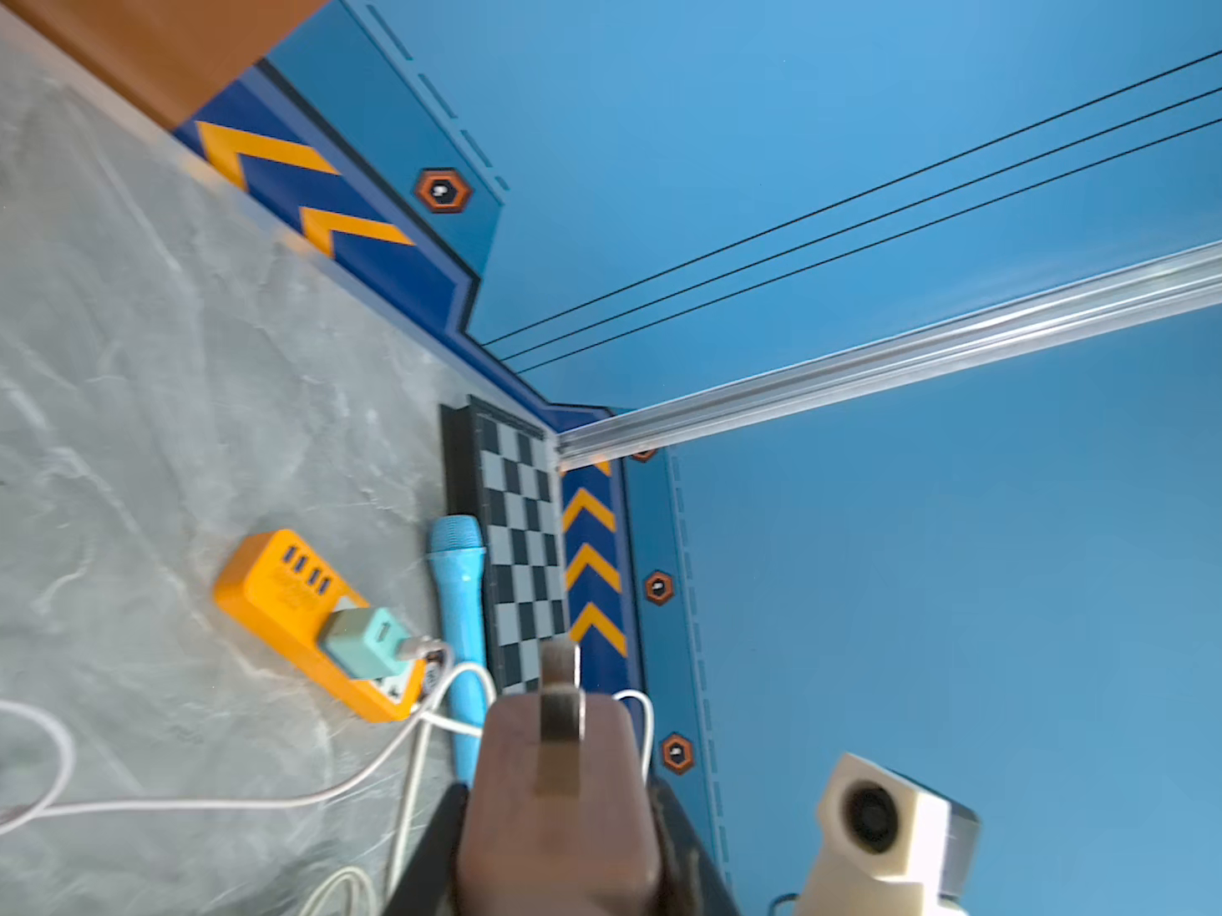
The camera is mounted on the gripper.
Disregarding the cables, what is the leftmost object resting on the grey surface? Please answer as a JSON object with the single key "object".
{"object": "power strip"}

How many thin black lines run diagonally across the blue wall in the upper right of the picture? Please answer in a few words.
Three lines

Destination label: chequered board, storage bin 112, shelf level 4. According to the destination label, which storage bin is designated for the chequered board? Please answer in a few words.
Storage bin 112

Before I do anything, I need to know how wide the teal plug at (367,640) is.
Roughly 50 mm

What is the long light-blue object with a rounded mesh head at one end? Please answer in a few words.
A microphone

Report the depth value at the teal plug at (367,640).
Roughly 336 mm

